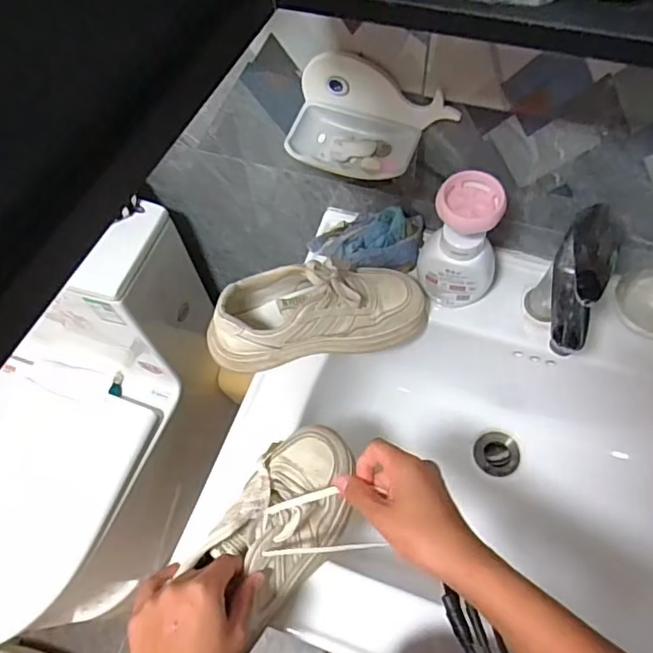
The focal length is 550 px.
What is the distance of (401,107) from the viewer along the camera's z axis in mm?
540

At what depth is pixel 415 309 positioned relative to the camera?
0.609 meters

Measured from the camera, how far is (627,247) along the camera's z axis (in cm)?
59.7

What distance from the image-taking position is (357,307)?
580mm

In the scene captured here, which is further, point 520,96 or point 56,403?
point 56,403

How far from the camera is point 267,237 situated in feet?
2.682

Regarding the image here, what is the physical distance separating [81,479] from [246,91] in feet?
2.182

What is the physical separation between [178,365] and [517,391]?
0.653 meters

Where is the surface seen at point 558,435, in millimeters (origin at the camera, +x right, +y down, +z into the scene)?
(282, 133, 669)

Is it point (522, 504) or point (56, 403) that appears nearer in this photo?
point (522, 504)

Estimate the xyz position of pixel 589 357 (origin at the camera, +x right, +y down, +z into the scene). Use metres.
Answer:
(0.309, 0.037, 0.648)

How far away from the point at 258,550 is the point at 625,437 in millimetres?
428

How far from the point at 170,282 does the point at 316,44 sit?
0.457 metres

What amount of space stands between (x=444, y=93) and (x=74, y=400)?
78.1cm

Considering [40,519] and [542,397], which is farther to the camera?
[40,519]

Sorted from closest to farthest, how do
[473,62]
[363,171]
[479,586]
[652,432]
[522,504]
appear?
[479,586]
[473,62]
[363,171]
[652,432]
[522,504]

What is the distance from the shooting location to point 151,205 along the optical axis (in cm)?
77.3

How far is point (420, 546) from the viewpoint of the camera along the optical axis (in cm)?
39.0

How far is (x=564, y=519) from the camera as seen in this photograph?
0.638m

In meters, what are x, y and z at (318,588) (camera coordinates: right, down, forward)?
(-0.007, 0.245, 0.514)

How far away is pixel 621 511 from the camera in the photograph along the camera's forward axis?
0.602m

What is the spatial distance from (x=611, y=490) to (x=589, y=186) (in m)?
0.334

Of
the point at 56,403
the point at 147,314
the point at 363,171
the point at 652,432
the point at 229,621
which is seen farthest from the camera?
the point at 56,403
